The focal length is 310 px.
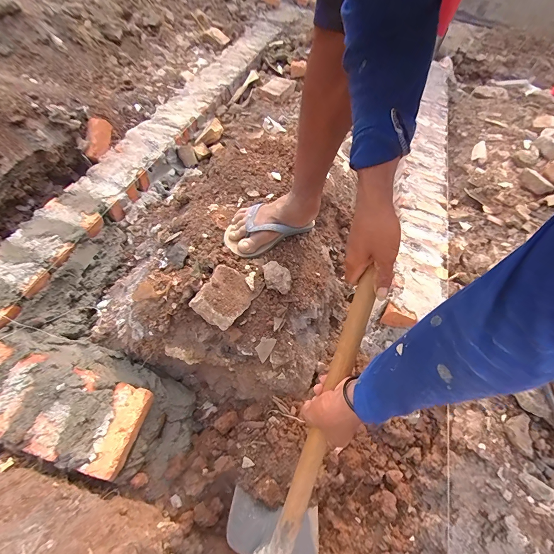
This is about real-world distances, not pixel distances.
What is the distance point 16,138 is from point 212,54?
1241mm

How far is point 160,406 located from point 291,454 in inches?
12.22

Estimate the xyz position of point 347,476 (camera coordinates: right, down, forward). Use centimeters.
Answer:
(16.0, 45.5, 70.4)

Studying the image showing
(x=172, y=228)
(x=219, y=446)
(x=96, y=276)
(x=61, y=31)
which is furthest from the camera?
(x=61, y=31)

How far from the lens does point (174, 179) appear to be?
3.974 feet

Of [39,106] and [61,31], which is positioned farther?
[61,31]

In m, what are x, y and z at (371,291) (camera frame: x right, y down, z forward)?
(0.139, 0.022, 0.456)

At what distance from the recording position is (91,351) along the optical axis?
0.728m

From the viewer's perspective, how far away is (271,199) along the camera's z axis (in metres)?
0.815

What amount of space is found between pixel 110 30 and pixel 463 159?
1787 mm

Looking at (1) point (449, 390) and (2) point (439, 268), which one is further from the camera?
(2) point (439, 268)

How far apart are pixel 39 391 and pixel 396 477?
0.809 meters

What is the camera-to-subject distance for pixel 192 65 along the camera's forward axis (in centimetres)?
164.1

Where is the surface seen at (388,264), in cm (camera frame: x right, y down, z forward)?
(15.3, -1.7, 42.4)

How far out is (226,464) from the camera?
2.114 feet

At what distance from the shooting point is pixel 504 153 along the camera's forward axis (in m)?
1.319

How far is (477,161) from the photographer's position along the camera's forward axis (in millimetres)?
1325

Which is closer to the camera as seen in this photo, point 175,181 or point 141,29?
point 175,181

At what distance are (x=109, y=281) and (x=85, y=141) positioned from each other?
560mm

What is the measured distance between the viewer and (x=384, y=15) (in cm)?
31.5

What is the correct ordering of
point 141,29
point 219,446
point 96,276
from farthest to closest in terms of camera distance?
point 141,29, point 96,276, point 219,446

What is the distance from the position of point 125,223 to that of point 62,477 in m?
0.702

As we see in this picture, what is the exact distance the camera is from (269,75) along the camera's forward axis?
5.693 ft
